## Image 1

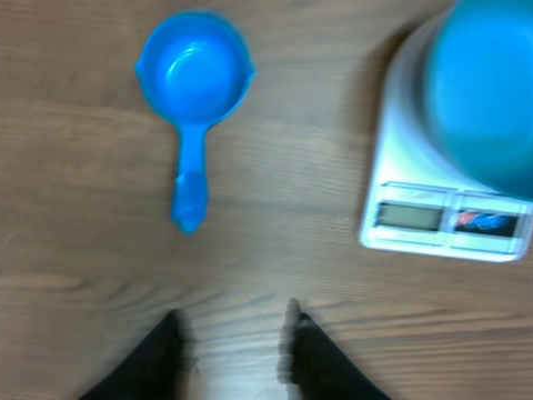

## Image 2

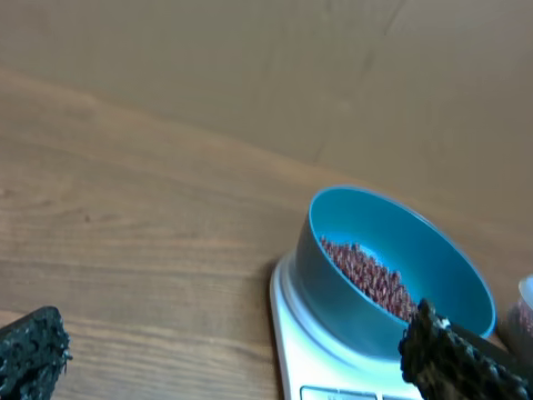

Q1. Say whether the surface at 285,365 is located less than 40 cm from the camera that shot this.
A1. yes

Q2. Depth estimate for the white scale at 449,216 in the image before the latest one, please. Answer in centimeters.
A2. approx. 34.5 cm

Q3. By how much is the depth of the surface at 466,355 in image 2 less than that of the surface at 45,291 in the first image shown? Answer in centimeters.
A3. 25.8 cm

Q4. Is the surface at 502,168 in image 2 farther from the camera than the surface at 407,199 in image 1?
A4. yes

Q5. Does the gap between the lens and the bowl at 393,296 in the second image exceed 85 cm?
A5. no

